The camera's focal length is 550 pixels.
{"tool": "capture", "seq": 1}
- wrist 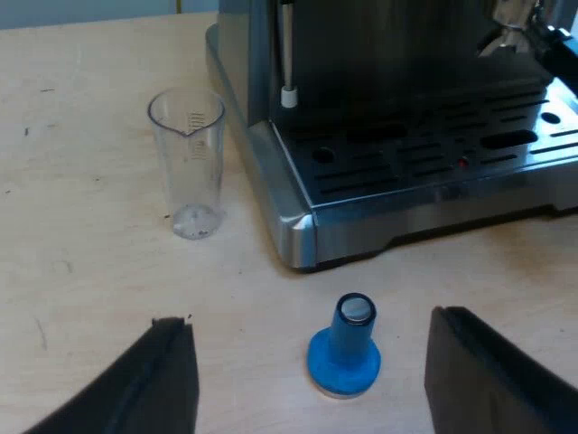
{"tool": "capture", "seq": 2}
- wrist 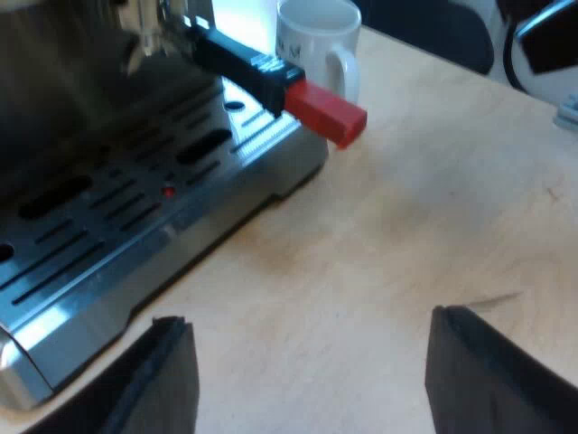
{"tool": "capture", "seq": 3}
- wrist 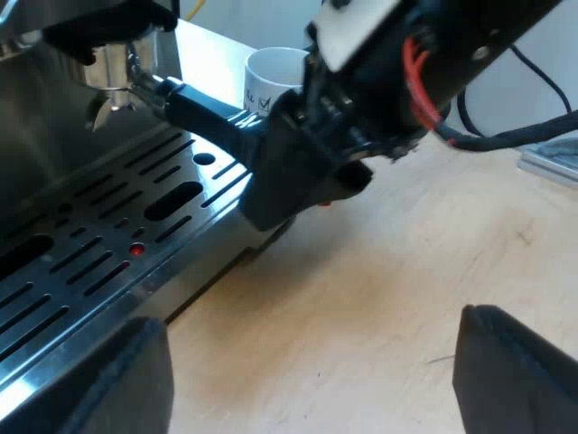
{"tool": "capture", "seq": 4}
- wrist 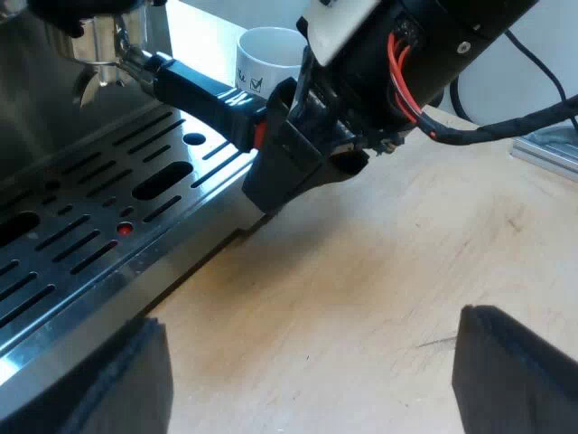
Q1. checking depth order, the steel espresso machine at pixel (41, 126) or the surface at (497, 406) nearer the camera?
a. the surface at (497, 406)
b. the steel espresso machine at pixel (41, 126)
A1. a

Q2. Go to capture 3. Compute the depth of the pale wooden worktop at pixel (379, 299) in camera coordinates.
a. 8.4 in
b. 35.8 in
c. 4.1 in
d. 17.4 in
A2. d

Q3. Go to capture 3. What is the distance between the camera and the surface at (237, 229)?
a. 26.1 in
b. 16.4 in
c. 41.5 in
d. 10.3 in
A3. b

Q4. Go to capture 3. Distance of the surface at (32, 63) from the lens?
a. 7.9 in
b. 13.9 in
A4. b

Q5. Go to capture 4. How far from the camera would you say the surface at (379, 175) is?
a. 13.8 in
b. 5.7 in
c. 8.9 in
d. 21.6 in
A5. d

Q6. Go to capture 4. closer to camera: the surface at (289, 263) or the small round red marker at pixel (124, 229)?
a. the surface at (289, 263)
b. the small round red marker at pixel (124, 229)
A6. b

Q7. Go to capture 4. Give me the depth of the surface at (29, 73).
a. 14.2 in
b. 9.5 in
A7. a

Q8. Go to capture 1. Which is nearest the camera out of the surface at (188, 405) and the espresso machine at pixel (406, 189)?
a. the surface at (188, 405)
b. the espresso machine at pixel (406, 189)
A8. a

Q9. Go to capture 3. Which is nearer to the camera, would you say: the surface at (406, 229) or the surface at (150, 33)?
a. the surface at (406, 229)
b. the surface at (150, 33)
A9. b

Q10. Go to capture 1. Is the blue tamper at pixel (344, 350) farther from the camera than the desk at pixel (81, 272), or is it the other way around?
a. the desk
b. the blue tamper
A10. a

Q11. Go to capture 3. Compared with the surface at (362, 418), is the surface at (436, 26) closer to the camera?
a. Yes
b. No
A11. a

